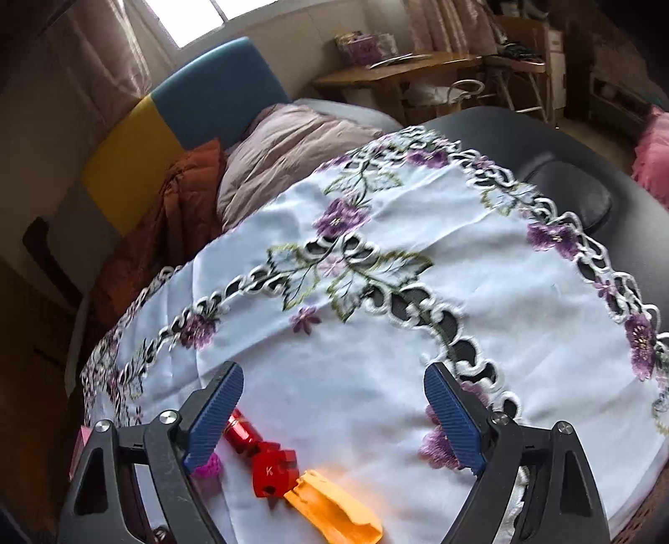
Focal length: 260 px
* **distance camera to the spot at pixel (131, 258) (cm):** 57
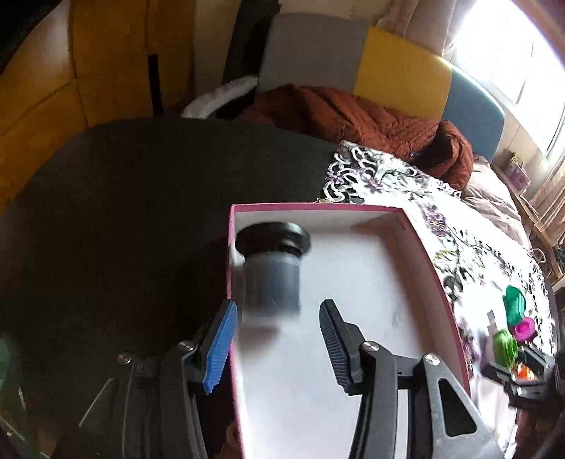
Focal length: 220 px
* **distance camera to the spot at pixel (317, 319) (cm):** 17
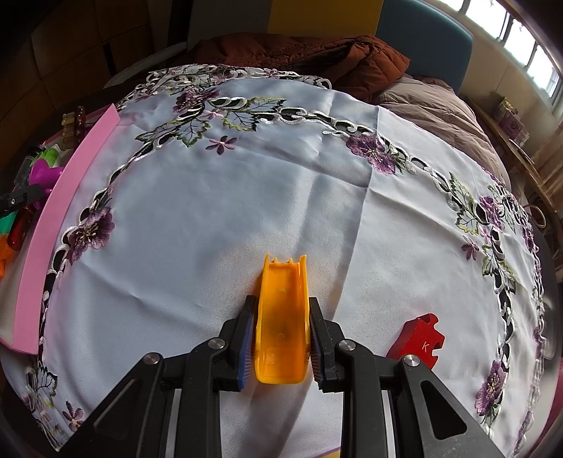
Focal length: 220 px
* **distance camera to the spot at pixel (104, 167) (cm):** 16
